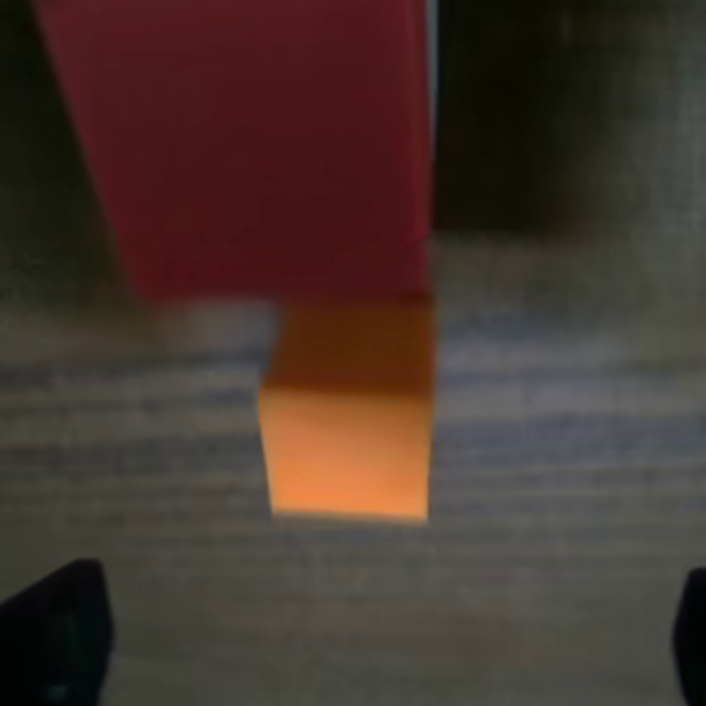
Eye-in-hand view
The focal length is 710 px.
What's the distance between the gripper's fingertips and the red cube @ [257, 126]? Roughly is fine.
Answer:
0.07 meters
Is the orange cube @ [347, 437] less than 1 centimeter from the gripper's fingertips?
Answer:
no
